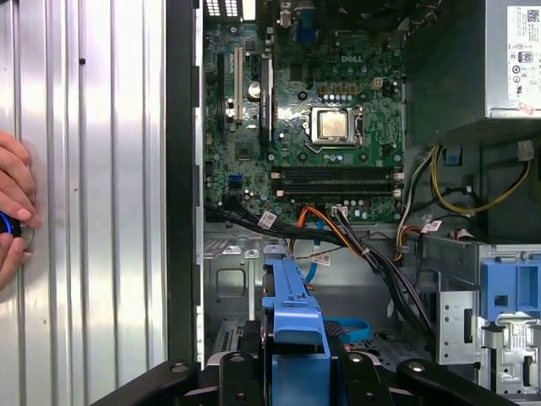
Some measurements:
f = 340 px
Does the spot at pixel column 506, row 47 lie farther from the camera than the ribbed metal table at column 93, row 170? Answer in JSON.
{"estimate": false}
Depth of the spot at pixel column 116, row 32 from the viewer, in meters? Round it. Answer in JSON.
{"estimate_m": 0.42}
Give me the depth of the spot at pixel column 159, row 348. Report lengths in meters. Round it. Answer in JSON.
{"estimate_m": 0.42}
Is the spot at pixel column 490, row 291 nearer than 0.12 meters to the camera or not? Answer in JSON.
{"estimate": false}
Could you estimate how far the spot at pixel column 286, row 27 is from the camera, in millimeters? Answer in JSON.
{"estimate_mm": 390}
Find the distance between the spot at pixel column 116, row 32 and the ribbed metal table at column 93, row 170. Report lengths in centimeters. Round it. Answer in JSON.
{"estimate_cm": 18}
